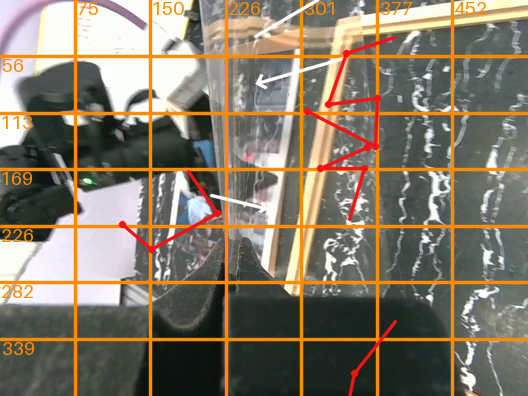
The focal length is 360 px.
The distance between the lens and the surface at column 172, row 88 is 30 centimetres.
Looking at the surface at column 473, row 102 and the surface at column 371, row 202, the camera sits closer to the surface at column 473, row 102.
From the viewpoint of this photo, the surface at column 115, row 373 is 3 centimetres away.
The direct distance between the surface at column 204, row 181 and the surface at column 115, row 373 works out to 34 centimetres.
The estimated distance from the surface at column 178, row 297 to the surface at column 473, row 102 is 43 centimetres.
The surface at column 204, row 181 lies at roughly 37 centimetres from the camera.
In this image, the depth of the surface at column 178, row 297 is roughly 8 centimetres.
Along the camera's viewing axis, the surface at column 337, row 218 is 51 centimetres out.
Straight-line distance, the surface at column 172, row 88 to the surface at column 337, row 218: 30 centimetres.
